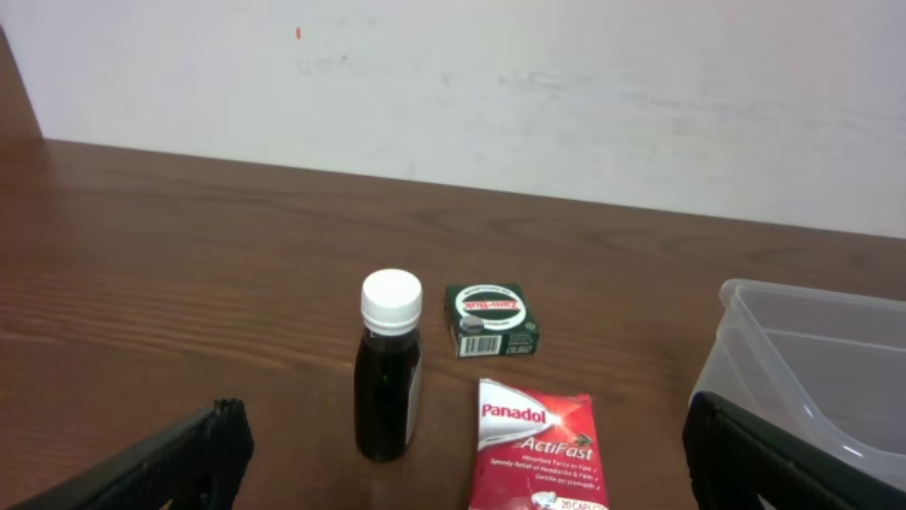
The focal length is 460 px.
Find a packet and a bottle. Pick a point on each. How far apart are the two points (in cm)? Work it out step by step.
Packet: pixel (540, 473), depth: about 23.4 cm
Bottle: pixel (388, 360), depth: about 22.9 cm
Gap across the image: about 9.7 cm
Depth gap = 23.4 - 22.9 = 0.5 cm
Straight-line distance = sqrt(gap across the image^2 + depth gap^2) = sqrt(9.7^2 + 0.5^2) = 9.7 cm
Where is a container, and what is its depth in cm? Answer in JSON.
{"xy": [807, 360], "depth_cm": 31.3}
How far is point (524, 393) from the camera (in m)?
0.28
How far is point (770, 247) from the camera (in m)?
0.56
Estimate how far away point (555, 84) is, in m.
0.54
